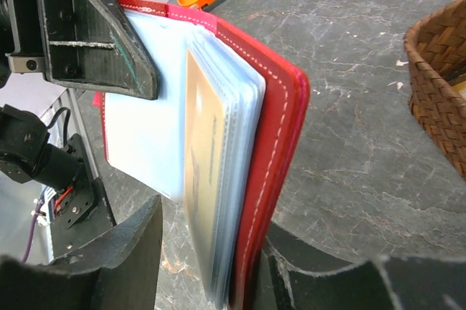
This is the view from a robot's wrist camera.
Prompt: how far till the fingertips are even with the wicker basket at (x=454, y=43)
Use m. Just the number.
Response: 0.126

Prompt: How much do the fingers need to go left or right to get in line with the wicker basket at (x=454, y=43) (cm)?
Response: 18.3 to the right

